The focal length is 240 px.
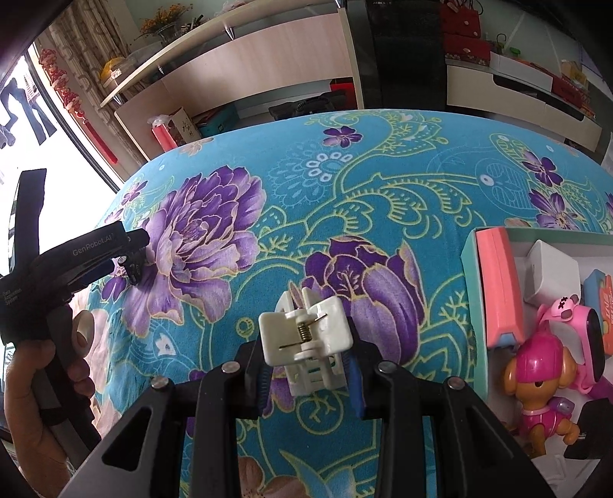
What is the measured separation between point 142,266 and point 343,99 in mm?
1257

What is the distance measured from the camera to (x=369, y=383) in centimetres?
7.1

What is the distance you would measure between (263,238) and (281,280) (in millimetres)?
45

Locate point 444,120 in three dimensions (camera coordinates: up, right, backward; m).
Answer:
(0.178, 0.172, -0.214)

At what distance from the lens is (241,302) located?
0.538 ft

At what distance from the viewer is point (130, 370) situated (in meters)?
0.151

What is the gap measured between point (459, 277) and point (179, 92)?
69.72 inches

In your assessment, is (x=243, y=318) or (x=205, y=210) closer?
(x=243, y=318)

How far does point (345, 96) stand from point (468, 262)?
4.174 ft

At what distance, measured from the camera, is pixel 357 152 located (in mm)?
212

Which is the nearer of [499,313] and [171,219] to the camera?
[499,313]

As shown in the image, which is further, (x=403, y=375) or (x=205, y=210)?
(x=205, y=210)

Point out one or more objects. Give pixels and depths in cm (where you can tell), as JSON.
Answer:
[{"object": "teal-rimmed box", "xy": [469, 261], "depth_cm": 11.8}, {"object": "white spring clip", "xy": [307, 337], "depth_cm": 9.3}, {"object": "pink bar", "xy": [502, 287], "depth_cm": 8.5}, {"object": "pink watch", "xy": [582, 337]}, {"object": "white block", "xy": [552, 276]}]

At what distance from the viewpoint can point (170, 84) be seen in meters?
1.026

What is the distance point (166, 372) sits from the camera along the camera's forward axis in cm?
14.5

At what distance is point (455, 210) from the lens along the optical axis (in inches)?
6.15

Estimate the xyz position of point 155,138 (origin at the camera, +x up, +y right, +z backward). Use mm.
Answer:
(764, -915, -1068)

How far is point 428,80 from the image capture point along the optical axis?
0.728 metres
